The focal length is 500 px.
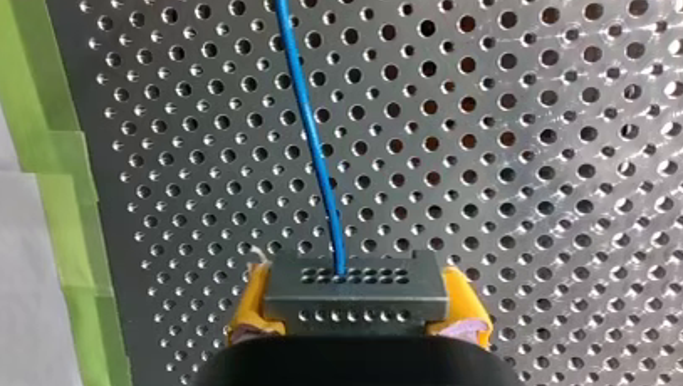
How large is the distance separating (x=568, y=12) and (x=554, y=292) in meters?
0.154

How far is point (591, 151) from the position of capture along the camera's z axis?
0.880ft

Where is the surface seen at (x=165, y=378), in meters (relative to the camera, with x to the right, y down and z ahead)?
(-0.128, 0.135, 0.366)

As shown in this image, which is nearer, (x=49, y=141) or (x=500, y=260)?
(x=500, y=260)

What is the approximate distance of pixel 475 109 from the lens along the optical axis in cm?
27.2

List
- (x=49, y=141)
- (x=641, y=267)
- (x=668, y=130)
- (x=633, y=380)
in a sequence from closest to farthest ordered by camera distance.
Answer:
(x=668, y=130) < (x=641, y=267) < (x=633, y=380) < (x=49, y=141)

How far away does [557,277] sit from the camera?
292 millimetres

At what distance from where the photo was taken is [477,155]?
0.279 m

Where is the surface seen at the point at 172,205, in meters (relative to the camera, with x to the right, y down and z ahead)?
(-0.107, 0.008, 0.322)

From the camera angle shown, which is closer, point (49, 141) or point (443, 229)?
point (443, 229)

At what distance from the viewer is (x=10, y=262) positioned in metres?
0.364

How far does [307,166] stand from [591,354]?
20.5cm

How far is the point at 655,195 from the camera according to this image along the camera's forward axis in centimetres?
26.8

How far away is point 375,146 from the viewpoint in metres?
0.288

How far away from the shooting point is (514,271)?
295mm

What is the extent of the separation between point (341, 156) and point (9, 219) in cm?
23.9

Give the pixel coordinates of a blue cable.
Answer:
[314, 138]

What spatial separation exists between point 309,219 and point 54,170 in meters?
0.170

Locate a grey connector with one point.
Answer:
(354, 289)
